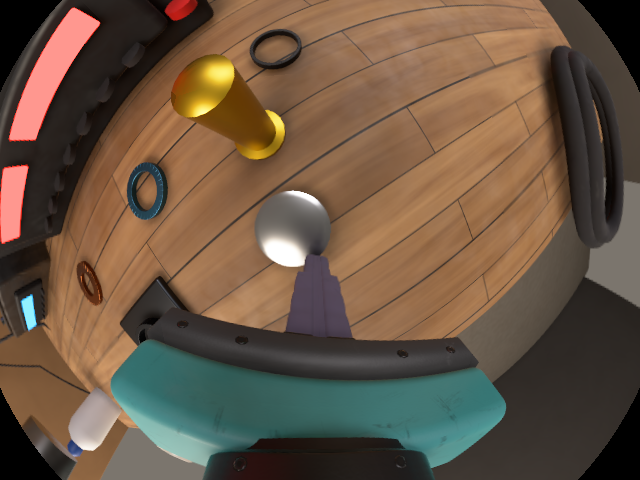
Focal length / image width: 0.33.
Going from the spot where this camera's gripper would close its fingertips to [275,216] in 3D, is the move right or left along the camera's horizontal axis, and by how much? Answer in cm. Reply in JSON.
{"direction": "left", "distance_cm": 3.8}

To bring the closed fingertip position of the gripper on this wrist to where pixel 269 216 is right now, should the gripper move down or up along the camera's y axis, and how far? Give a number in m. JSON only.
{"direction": "up", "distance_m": 0.049}

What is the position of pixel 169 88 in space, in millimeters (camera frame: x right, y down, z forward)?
(-184, -185, 166)

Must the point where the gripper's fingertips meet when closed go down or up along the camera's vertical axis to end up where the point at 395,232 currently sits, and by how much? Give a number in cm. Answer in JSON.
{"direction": "up", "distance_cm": 3.4}

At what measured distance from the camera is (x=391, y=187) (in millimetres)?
205

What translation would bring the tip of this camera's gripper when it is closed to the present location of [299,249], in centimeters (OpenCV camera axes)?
(-1.6, -1.7, 0.2)

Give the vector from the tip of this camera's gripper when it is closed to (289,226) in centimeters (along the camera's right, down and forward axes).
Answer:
(-2.5, -3.9, -0.4)

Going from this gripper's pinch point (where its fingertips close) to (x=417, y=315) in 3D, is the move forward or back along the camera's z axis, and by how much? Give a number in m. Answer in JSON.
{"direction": "forward", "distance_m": 0.039}

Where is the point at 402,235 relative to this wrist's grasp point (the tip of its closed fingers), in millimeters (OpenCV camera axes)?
(94, -31, 12)

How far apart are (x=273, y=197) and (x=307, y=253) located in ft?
0.21

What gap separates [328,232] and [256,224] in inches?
2.81

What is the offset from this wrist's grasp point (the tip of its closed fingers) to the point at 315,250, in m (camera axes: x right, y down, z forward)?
(0.000, -0.016, 0.003)

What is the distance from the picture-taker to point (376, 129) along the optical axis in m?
0.19

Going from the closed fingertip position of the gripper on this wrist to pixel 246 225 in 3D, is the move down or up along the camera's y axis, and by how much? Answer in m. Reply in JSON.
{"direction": "up", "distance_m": 0.041}

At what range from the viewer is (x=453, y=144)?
7.60 inches

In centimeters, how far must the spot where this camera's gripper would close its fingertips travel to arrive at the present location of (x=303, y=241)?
2.7

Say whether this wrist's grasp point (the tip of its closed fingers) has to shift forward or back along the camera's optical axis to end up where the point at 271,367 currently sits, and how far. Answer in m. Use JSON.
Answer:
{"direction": "back", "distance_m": 0.151}

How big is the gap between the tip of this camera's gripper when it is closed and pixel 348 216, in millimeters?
60

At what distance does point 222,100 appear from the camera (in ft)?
0.24

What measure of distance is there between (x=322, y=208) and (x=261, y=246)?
0.236ft
